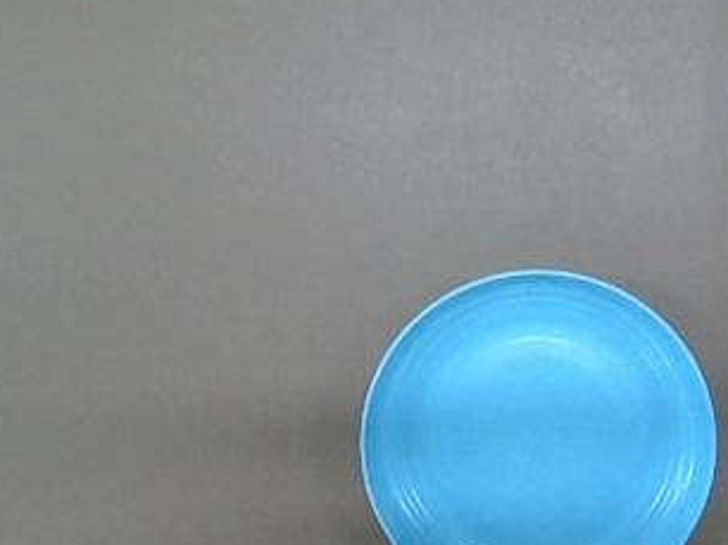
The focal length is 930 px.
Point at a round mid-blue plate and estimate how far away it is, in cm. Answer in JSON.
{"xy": [538, 417], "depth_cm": 52.5}
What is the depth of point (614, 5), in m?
0.507
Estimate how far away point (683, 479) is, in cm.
51.3
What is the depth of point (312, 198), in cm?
52.4
